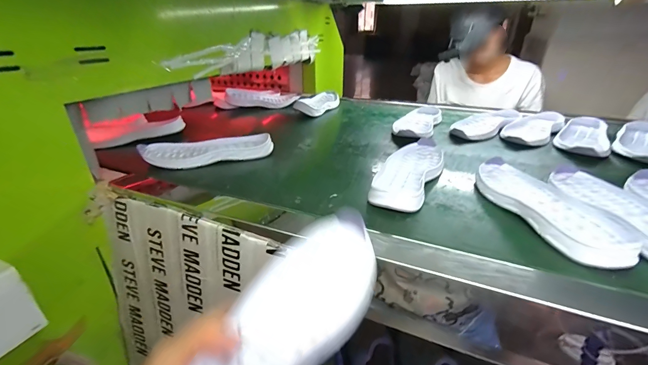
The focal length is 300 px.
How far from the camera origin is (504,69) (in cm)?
121.0

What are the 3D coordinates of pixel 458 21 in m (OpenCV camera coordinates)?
(0.457, -0.544, 1.032)

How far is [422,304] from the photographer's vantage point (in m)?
0.703

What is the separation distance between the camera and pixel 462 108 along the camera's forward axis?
34.35 inches

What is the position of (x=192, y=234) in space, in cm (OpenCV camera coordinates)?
(-16.5, 6.5, 38.2)

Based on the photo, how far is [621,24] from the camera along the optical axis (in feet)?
3.793

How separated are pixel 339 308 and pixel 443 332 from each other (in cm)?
56.3

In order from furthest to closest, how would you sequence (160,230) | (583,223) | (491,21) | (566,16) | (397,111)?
(566,16)
(491,21)
(397,111)
(160,230)
(583,223)

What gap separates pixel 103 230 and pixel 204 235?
19.0 cm

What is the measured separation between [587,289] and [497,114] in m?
0.569

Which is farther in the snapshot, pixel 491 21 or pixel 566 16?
pixel 566 16

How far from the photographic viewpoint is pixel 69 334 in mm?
435

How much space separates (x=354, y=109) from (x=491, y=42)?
2.069 feet

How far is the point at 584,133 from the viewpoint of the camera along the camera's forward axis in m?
0.630

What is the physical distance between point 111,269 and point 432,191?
1.628 feet

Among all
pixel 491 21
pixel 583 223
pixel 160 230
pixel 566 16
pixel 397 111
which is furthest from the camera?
pixel 566 16

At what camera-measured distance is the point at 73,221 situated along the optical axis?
0.405 m

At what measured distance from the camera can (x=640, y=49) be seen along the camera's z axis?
1157 millimetres

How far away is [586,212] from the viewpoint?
35.5cm

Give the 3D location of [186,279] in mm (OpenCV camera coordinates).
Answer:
(-185, 130, 408)

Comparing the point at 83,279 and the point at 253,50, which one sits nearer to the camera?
the point at 83,279

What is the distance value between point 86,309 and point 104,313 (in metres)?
0.026
